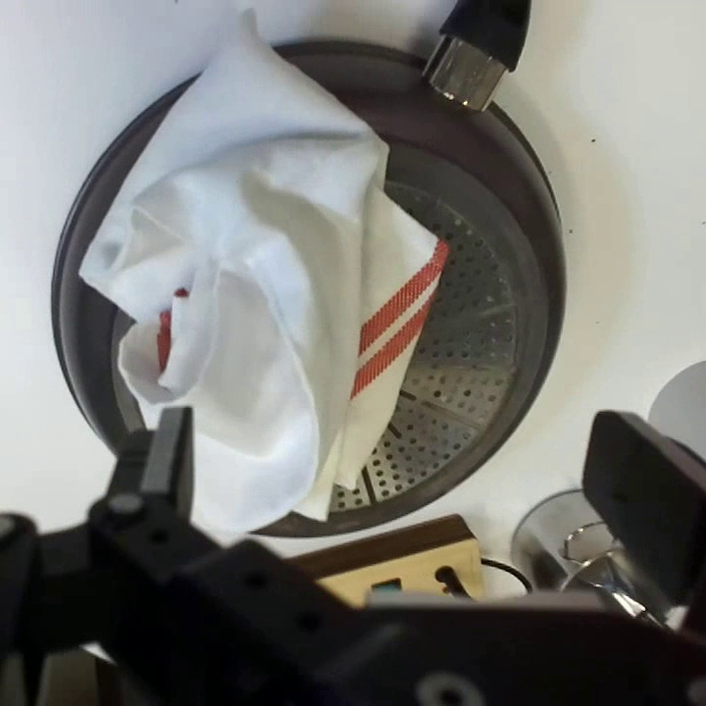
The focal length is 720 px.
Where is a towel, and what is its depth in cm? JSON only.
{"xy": [251, 196], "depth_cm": 30.0}
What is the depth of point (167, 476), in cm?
12.7
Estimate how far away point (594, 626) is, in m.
0.093
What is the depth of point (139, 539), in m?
0.108
